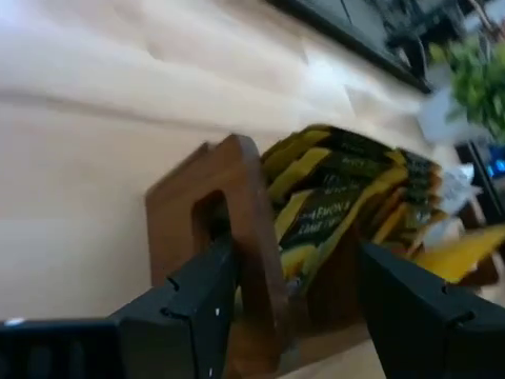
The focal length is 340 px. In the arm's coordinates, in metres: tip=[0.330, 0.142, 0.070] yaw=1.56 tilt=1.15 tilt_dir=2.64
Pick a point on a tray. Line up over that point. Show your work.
Tray: at (243, 227)
Spot straight below the gripper: (184, 293)
Error right in the picture ≈ -0.021 m, after correcting for the viewing angle (in raw pixels, the point is right of the landing spot)
Error up in the picture ≈ 0.002 m
Picture right, in the arm's axes = (cos(yaw), sin(yaw)) = (cos(1.56), sin(1.56)) = (0.011, 1.000)
Picture up, in the arm's axes = (-sin(yaw), cos(yaw)) = (-1.000, 0.011)
Move = error right × picture right + error up × picture up = -0.021 × (0.011, 1.000) + 0.002 × (-1.000, 0.011) = (-0.002, -0.021) m
New position = tip + move = (0.330, 0.142) + (-0.002, -0.021) = (0.328, 0.121) m
Distance to move = √((-0.002)² + (-0.021)²) = 0.021 m
Lined up to begin with (within 0.02 m)? 0.021 ≥ 0.02, so no
